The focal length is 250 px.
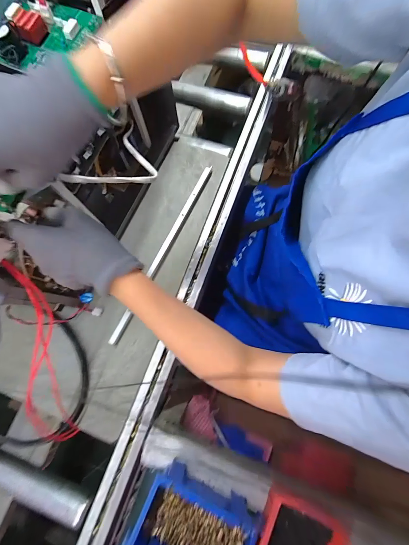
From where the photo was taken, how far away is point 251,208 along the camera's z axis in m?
0.606

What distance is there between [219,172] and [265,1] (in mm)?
317

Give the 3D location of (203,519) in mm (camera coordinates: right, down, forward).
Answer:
(-1, 344, 347)

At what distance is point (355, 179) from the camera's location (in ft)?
0.705

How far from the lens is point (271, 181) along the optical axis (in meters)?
1.017

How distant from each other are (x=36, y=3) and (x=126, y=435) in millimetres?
627

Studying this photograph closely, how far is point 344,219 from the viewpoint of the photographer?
0.731ft

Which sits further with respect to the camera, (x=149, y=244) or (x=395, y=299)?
(x=149, y=244)

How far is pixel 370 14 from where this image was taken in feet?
0.584

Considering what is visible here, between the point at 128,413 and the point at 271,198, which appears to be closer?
the point at 128,413

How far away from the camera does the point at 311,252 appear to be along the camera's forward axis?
28.0cm

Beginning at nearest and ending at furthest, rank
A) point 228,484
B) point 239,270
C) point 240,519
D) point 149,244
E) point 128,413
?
point 240,519 → point 228,484 → point 128,413 → point 149,244 → point 239,270

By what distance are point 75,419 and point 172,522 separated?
0.216 meters

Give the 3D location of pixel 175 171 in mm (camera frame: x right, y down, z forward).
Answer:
(-65, -221, 544)

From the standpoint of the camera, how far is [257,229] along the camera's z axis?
1.865 feet

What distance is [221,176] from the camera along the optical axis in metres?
0.538

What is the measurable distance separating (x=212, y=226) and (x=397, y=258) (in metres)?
0.367

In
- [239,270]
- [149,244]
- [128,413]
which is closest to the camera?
[128,413]

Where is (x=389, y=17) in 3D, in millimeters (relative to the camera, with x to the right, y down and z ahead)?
(128, -177, 174)

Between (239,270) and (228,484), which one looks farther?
(239,270)

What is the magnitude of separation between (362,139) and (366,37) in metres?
0.071

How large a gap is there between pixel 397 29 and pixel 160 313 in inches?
12.19

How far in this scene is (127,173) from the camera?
1.745 feet
